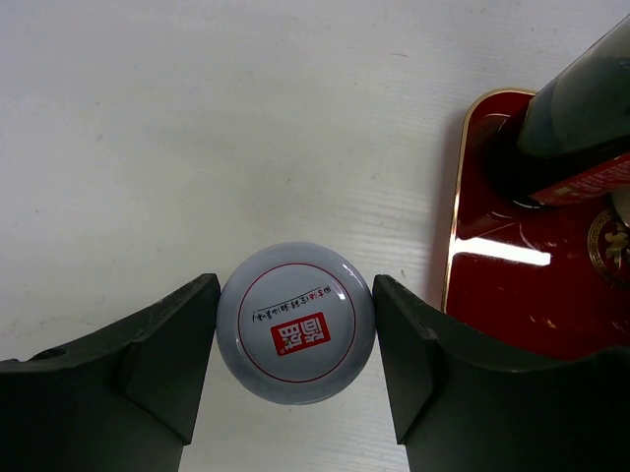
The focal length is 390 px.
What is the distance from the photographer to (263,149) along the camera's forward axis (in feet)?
0.825

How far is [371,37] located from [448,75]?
0.058 meters

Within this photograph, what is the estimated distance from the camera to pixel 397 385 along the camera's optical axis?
112mm

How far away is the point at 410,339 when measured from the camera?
0.095 meters

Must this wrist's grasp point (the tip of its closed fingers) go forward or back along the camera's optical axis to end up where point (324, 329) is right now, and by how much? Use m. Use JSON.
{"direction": "back", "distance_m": 0.019}

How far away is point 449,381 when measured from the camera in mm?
70

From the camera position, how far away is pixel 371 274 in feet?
0.792

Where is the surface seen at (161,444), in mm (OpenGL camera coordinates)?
(-36, -50, -94)

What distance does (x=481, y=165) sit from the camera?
24.7cm

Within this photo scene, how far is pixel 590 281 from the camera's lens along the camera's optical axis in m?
0.238

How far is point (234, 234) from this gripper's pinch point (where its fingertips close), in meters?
0.106

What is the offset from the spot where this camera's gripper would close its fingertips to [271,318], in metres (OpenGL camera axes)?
(-0.008, -0.010, 0.018)

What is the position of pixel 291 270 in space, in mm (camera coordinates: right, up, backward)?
(-6, -10, -135)

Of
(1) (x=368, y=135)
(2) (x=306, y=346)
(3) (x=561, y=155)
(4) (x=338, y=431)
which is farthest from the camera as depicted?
(1) (x=368, y=135)

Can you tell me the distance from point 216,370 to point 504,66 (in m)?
0.275

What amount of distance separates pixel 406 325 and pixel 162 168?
205mm

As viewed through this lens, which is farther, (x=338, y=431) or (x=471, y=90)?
(x=471, y=90)

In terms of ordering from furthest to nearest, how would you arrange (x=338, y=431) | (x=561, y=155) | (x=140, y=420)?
(x=338, y=431)
(x=561, y=155)
(x=140, y=420)

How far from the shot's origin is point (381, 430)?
9.06 inches

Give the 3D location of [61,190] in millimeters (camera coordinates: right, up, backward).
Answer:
(-161, 34, -249)

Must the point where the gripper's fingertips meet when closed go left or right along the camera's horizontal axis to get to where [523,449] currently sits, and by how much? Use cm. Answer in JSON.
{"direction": "right", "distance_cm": 3.4}

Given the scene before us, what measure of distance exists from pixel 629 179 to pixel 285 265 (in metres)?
0.157

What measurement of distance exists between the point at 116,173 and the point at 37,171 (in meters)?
0.053

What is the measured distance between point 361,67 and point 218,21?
104 millimetres

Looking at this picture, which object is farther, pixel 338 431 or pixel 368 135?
pixel 368 135

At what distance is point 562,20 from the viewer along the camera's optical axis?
10.29 inches

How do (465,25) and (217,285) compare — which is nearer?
(217,285)
